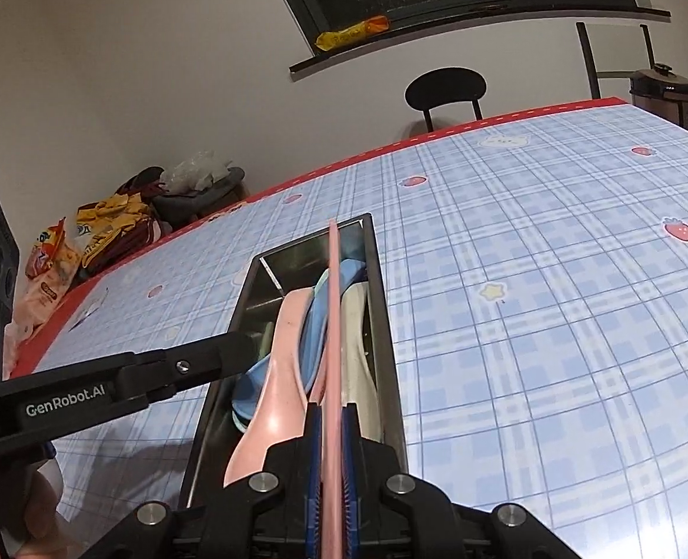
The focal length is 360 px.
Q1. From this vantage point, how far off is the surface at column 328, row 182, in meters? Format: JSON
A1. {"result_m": 0.49}

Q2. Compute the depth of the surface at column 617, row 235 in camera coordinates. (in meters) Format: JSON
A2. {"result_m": 0.20}

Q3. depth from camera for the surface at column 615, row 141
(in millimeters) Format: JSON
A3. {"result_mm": 303}

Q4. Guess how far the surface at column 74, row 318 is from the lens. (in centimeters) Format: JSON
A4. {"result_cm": 54}

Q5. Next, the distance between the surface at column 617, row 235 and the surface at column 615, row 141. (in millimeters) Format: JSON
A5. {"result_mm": 204}

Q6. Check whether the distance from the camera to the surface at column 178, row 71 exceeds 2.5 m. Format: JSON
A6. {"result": false}

